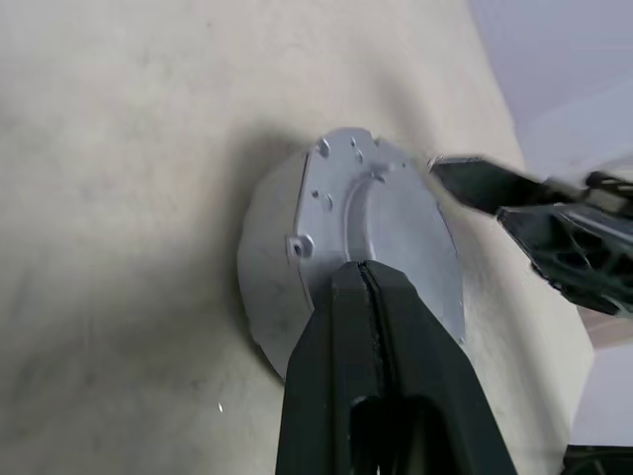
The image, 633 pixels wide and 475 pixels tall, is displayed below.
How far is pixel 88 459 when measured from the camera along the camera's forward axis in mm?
77

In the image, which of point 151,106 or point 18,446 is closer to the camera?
point 18,446

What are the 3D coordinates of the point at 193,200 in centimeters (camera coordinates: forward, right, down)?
(11.3, -3.6, -1.1)

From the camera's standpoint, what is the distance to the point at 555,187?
0.184 metres

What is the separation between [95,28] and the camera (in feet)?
0.346

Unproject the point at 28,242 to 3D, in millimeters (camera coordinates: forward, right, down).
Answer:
(81, -60, 1)

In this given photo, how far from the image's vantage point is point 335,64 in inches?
8.05

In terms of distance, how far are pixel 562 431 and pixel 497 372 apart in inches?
4.97

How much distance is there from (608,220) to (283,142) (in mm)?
124

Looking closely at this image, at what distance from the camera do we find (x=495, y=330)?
26.5cm

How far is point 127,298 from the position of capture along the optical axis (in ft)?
0.302

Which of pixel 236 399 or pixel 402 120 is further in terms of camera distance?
pixel 402 120

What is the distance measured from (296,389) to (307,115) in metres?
0.135

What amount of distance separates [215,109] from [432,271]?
9.2 centimetres

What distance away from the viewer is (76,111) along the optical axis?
0.096 meters

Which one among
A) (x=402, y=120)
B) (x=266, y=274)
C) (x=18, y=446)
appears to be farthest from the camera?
(x=402, y=120)

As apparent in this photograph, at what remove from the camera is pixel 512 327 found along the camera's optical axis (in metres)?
0.297

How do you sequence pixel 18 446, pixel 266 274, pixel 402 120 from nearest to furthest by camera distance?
pixel 18 446 < pixel 266 274 < pixel 402 120

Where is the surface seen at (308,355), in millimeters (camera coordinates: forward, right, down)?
(64, -1, 19)

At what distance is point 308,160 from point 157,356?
63 millimetres

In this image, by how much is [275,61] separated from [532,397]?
0.932 ft

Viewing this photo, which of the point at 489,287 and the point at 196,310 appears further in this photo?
the point at 489,287

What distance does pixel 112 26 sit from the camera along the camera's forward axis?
0.110m
